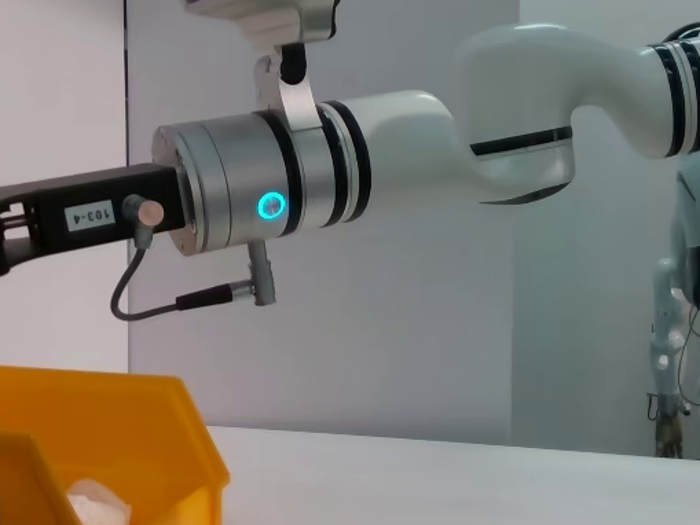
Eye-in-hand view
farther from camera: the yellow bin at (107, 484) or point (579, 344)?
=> Point (579, 344).
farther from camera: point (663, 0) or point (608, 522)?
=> Point (663, 0).
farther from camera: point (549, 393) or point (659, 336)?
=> Point (549, 393).
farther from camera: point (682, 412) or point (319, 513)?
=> Point (682, 412).
